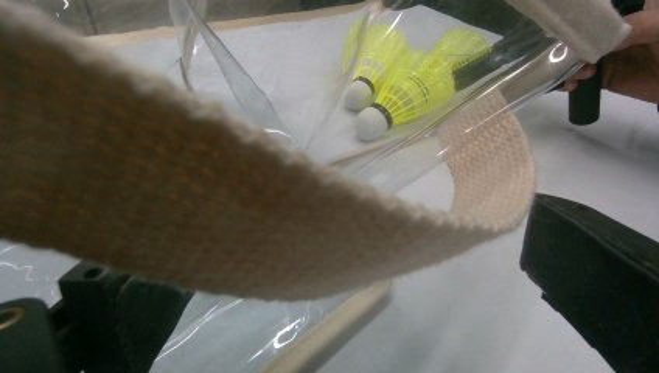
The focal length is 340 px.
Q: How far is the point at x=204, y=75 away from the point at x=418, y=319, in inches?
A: ~11.2 inches
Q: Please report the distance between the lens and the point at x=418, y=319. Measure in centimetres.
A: ~15.7 centimetres
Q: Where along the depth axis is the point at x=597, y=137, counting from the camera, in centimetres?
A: ~32.2 centimetres
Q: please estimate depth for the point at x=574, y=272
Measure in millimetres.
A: ~72 millimetres
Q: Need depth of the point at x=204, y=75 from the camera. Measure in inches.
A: ~12.6 inches
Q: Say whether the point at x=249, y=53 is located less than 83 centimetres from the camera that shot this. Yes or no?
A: Yes
